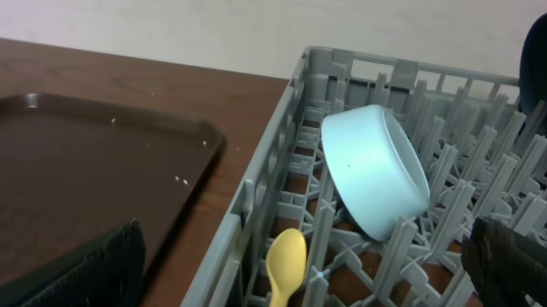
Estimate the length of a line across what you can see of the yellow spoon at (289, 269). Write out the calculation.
Actual size ≈ 3.0 cm
Edge pixels: (266, 269), (305, 269)
Size in the image = 305 − 266 = 39 px
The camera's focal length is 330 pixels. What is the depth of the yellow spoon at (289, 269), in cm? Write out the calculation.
Depth = focal length × actual size ÷ size in the image = 330 × 3.0 ÷ 39 = 25.4 cm
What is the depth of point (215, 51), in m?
0.600
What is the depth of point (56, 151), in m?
0.366
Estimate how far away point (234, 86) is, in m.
0.566
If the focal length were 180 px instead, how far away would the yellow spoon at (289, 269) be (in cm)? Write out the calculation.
Depth = focal length × actual size ÷ size in the image = 180 × 3.0 ÷ 39 = 13.8 cm
